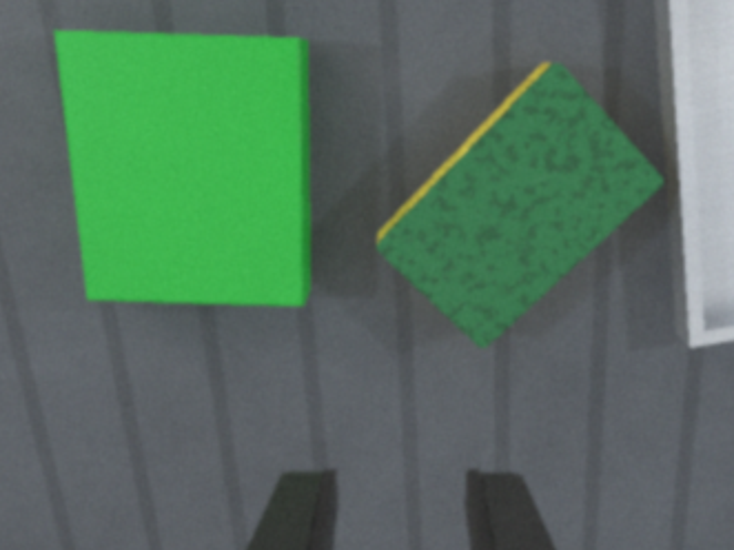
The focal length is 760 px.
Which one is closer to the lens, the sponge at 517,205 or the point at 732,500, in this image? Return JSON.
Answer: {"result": "sponge at 517,205"}
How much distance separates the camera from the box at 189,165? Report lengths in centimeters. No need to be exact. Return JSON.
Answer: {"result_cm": 28}
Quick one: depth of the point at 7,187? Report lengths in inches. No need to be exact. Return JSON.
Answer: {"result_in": 12}
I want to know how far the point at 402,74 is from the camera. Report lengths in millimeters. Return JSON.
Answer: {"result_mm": 291}
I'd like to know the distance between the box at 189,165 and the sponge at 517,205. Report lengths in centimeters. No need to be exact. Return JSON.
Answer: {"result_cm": 12}
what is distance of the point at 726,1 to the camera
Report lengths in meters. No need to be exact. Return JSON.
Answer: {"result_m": 0.28}
